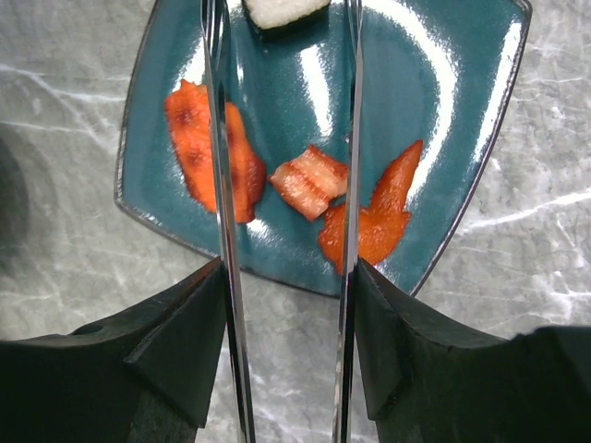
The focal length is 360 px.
Depth-wise, of the point at x=378, y=212 and the point at x=330, y=404, the nearer is the point at x=378, y=212.
The point at x=386, y=62 lies at roughly 0.19 m from the camera.
The point at x=404, y=229 sits 0.20 m from the camera.
